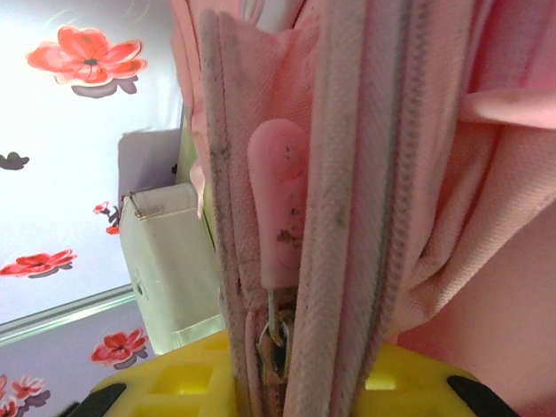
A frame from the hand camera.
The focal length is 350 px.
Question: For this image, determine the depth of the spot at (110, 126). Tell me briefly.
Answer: Depth: 0.465 metres.

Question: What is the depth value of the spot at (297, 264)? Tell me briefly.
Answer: 0.061 metres from the camera.

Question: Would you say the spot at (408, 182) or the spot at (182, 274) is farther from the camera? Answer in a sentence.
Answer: That would be the spot at (182, 274).

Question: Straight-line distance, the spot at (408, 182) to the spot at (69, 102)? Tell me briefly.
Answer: ~0.466 metres

